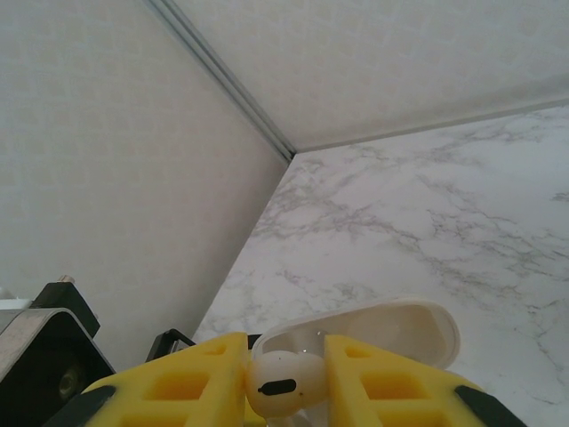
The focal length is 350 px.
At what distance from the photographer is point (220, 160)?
82.1 centimetres

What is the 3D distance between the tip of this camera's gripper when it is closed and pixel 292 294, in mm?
519

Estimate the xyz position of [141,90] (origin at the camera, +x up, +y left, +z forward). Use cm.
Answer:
(24.8, 28.1, 68.8)

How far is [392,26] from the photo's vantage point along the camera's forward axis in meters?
0.543

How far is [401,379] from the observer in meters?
0.070

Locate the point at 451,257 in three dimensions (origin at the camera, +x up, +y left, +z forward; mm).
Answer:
(-55, -221, 463)

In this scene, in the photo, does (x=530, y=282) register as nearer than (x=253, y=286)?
Yes

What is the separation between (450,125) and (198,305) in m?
0.625

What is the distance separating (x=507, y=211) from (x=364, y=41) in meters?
0.353

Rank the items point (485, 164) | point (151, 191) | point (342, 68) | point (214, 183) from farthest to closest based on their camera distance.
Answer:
1. point (214, 183)
2. point (151, 191)
3. point (342, 68)
4. point (485, 164)

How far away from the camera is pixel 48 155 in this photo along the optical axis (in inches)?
22.67

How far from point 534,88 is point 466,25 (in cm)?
14.9

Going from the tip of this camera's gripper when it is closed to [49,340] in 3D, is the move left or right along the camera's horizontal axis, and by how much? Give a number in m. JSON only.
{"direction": "left", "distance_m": 0.069}

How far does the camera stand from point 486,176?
505 mm

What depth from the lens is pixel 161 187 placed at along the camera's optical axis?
2.356ft

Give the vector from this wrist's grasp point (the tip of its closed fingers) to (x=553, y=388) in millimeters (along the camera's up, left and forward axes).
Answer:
(-123, -248, 228)

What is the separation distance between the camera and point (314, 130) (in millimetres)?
845

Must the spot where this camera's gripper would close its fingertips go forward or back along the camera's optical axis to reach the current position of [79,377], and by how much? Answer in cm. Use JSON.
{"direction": "forward", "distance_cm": 2.1}

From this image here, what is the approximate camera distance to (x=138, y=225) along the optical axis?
684 millimetres

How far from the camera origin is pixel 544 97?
53.1cm

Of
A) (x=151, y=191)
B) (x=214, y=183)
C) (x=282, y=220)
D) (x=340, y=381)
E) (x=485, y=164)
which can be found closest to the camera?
(x=340, y=381)

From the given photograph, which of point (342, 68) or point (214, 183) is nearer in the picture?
point (342, 68)

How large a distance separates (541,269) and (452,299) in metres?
0.100

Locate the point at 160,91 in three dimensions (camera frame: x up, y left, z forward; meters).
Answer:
(0.256, 0.255, 0.716)

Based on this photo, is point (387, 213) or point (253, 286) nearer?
point (387, 213)

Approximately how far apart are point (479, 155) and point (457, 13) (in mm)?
205

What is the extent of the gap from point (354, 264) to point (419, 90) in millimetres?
332
